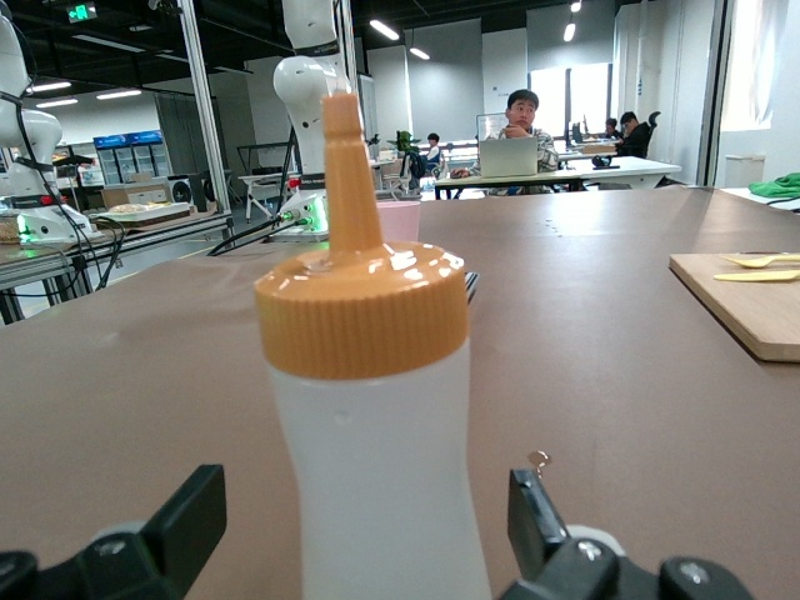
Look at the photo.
How far into the scene is the pink cup, counting from the camera, in inches? Digits only.
22.8
How far into the scene is the bottle, counting from the camera, in inches? Digits only.
3.9
alignment move for the pink cup, in inches? Digits only. Use signs: + is right and down.
[0.3, -4.5]
